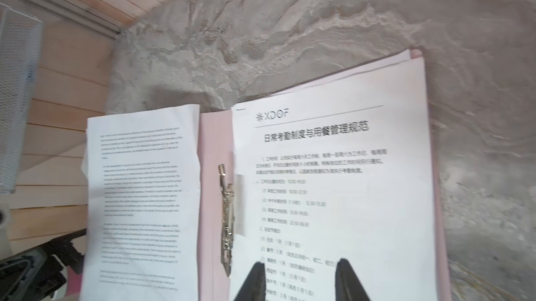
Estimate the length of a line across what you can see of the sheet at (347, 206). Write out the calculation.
True size ≈ 20.4 cm
Edges: (236, 212), (433, 202)
Size in pixels = √((433 − 236)² + (212 − 202)²) = 197 px
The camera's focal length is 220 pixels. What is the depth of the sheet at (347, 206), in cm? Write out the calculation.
Depth = focal length × true size ÷ size in pixels = 220 × 20.4 ÷ 197 = 22.8 cm
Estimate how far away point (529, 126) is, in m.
0.14
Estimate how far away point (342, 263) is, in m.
0.09
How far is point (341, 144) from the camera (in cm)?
20.8
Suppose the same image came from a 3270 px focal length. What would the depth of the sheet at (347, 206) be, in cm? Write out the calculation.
Depth = focal length × true size ÷ size in pixels = 3270 × 20.4 ÷ 197 = 338.6 cm
